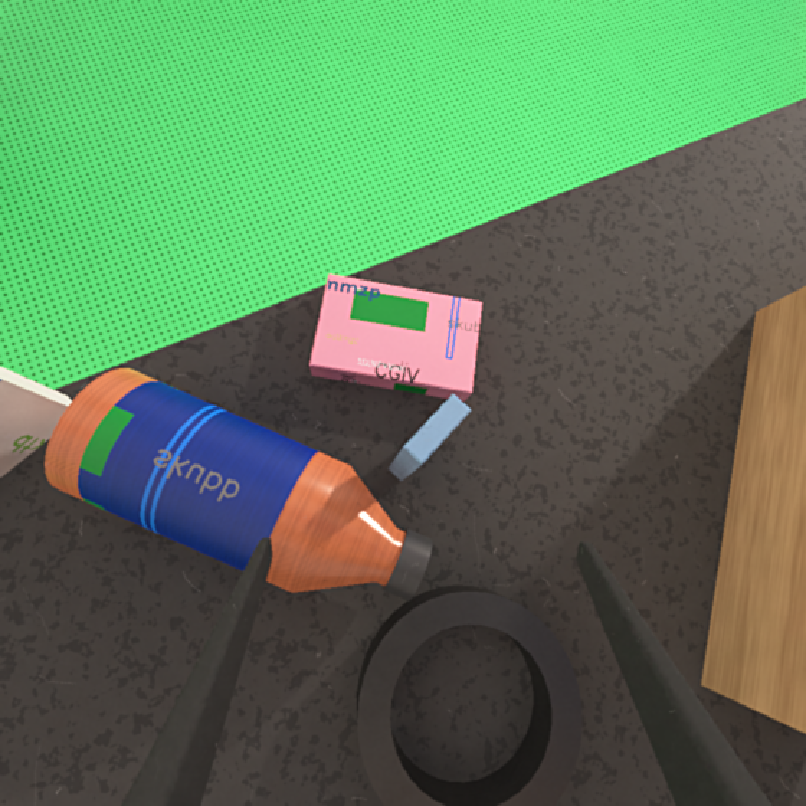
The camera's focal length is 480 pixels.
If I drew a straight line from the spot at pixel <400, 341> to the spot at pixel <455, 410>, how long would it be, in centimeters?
8.2

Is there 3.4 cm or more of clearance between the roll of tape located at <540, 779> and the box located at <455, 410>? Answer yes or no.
yes

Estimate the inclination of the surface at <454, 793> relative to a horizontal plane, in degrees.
90

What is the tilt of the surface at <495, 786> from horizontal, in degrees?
90

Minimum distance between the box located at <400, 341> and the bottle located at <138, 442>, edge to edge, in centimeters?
4.3

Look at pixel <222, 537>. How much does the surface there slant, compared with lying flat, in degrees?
39

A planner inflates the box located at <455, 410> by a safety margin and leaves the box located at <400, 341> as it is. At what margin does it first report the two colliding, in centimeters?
2.0

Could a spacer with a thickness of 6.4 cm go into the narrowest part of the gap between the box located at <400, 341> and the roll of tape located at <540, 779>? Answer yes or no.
yes

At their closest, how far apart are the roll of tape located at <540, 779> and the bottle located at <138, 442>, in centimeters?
0.7

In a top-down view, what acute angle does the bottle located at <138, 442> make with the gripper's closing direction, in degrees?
22

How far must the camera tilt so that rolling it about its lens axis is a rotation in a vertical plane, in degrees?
75

